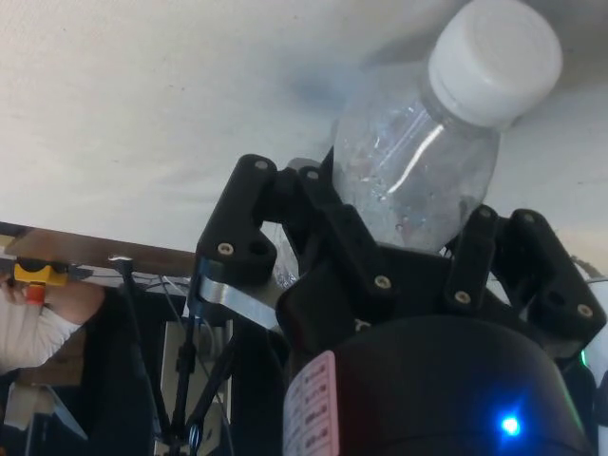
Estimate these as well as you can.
the point at (277, 56) distance from viewpoint	221 mm.
depth reading for the point at (243, 381)	1570 mm.
depth margin the point at (103, 391) over the point at (147, 345)	2162 mm.
the point at (59, 66) depth	243 mm.
the point at (26, 290) camera range	1317 mm.
the point at (147, 345) ↔ the point at (103, 391) distance	2407 mm.
the point at (569, 54) distance from the point at (243, 381)	1460 mm.
